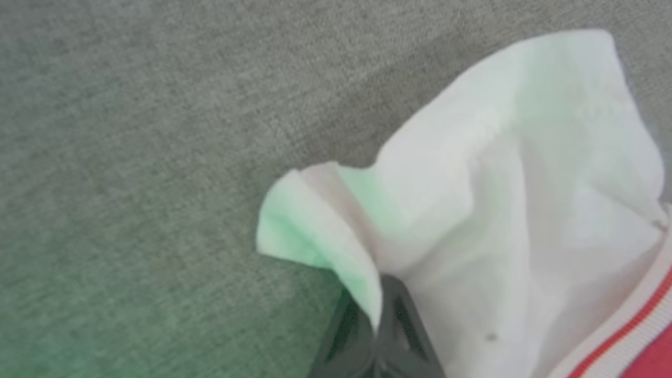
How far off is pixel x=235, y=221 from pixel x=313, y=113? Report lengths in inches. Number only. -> 1.3
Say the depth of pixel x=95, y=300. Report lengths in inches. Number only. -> 3.9
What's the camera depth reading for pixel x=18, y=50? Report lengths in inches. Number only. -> 4.2
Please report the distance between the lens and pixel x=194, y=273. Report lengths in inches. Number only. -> 4.0
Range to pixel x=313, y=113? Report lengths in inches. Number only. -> 4.6
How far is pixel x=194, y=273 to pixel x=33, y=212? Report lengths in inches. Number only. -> 1.4
